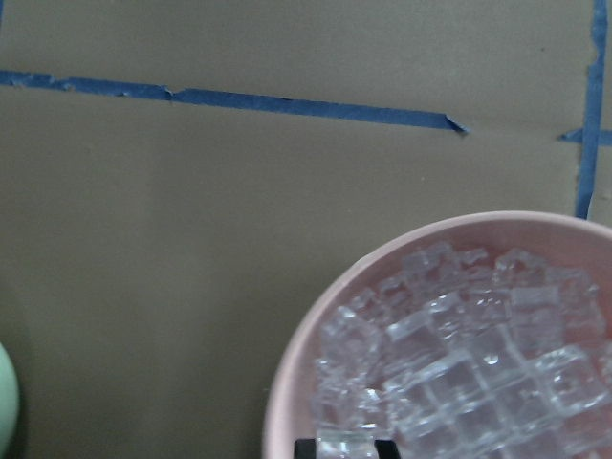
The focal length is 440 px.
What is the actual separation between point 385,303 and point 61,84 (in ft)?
0.848

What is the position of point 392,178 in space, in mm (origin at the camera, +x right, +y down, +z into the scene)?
(55, -32, 285)

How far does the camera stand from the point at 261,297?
11.28 inches

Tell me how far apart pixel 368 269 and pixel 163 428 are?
0.181 m

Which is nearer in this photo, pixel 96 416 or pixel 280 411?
pixel 280 411

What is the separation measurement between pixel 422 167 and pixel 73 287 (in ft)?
0.795

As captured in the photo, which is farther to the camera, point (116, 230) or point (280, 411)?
point (116, 230)

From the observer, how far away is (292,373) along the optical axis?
0.685 feet

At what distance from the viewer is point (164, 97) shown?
0.295m

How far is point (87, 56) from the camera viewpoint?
299 millimetres

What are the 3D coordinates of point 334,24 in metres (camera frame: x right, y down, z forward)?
(0.018, -0.134, 0.291)

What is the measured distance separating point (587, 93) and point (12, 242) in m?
0.389

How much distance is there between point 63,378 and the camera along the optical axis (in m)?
0.290

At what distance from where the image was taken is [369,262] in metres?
0.212

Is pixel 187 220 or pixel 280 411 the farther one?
pixel 187 220

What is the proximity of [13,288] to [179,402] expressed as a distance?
13.5 centimetres

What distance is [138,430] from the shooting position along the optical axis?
28.7cm

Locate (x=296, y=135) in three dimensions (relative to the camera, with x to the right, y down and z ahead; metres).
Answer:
(-0.007, -0.061, 0.290)

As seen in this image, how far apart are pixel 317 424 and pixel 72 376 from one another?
177 millimetres

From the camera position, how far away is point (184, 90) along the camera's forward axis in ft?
0.967

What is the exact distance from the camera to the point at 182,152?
0.293 metres
